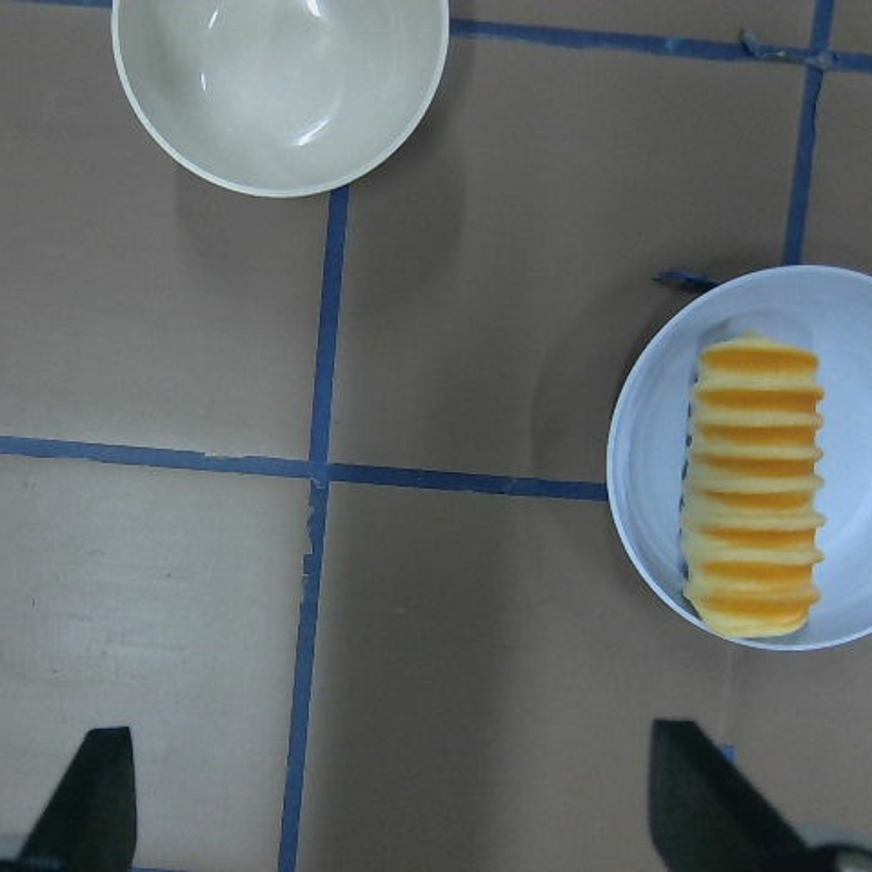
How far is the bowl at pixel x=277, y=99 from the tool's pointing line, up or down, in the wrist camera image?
202 mm up.
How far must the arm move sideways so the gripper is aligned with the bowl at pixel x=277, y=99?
38 mm left.
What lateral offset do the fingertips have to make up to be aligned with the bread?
196 mm right.
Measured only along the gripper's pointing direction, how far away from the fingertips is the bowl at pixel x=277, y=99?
304 mm.
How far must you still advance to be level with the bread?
255 mm.
